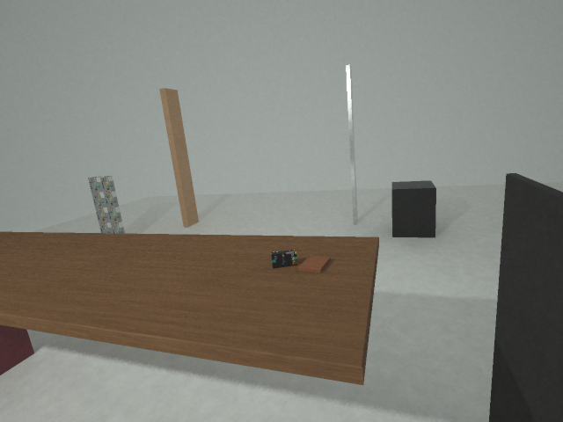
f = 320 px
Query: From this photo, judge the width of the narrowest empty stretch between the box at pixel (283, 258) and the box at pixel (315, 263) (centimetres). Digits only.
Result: 1.4
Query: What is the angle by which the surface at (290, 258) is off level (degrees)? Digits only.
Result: 90
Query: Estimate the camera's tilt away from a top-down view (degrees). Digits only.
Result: 76
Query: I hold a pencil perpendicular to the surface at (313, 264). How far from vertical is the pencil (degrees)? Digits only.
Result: 1
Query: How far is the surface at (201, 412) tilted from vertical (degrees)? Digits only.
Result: 90
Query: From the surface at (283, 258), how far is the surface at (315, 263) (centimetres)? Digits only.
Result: 7.6
